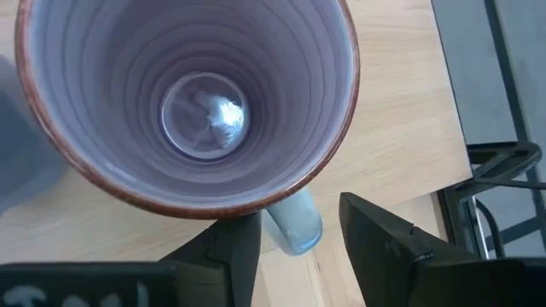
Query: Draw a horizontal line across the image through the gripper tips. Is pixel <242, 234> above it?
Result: Nope.
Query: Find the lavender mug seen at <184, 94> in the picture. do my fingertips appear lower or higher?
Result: Lower.
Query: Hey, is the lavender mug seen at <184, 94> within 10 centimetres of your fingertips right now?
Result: Yep.
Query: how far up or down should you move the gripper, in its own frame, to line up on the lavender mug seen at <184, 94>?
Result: Up: 3.6 centimetres.
